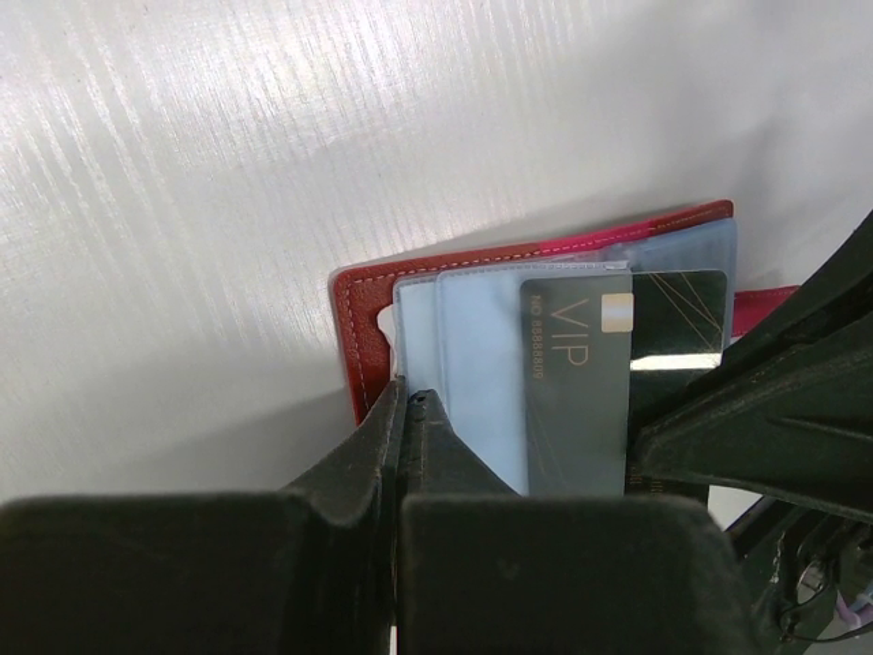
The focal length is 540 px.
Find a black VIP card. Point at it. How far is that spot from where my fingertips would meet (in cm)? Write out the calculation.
Where the fingertips would meet: at (417, 401), depth: about 14.9 cm
Black VIP card: at (577, 319), depth: about 14.6 cm
Forward = object depth - fingertip depth = 14.6 - 14.9 = -0.3 cm
Right of the fingertips: about 4.4 cm
Down from the fingertips: about -2.3 cm
Distance = sqrt(forward^2 + right^2 + down^2) = sqrt((-0.3)^2 + 4.4^2 + (-2.3)^2) = 5.0 cm
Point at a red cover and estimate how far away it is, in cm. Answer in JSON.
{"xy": [362, 289], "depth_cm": 14.0}
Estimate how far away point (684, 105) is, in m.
0.19
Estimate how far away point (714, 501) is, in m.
0.26
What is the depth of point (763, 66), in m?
0.21
